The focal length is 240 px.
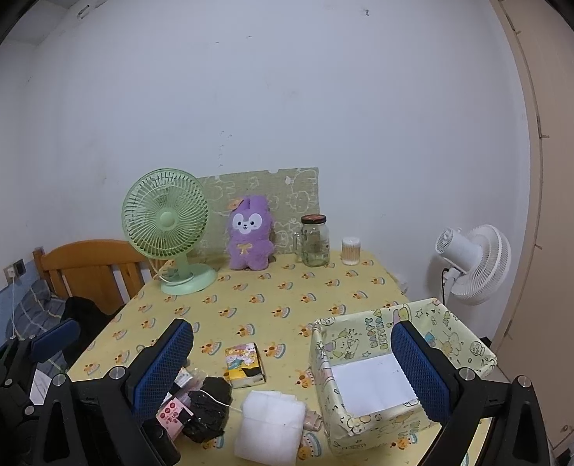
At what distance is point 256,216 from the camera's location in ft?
2.300

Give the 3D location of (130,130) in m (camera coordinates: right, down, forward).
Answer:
(-0.565, -0.386, 0.677)

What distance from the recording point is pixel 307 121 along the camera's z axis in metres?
0.692

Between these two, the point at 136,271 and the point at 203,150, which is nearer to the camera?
the point at 203,150

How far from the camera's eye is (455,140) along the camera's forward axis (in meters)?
0.684

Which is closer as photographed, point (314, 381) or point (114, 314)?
point (314, 381)

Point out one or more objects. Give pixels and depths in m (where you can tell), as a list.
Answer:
- patterned box (402, 383)
- table (293, 297): 0.532 m

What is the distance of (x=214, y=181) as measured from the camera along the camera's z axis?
74.3 centimetres

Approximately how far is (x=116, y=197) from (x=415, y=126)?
1.106 meters

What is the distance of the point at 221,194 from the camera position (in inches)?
29.72

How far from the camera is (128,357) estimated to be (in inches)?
13.28

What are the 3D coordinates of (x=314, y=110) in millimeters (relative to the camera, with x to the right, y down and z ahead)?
(82, -387, 682)

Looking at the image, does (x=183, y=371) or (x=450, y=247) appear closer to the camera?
(x=183, y=371)

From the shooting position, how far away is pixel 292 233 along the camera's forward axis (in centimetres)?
79.2

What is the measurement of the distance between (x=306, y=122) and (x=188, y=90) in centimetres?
41.0

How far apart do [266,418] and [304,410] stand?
0.043 m

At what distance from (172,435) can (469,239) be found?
0.950m

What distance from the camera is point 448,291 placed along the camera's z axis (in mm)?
678
